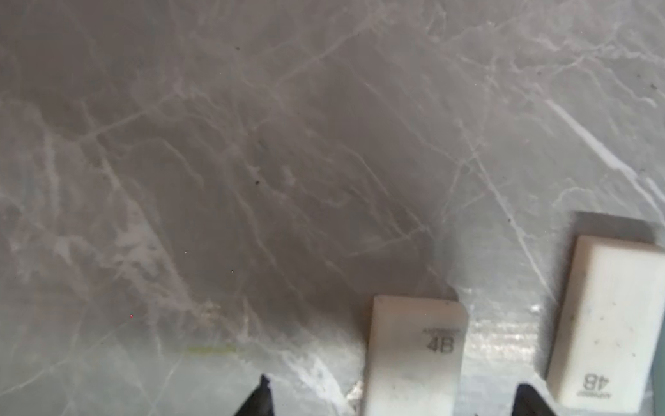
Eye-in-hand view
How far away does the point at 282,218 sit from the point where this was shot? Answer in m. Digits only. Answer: 0.116
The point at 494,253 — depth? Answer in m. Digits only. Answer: 0.115
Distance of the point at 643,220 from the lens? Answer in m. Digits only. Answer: 0.109
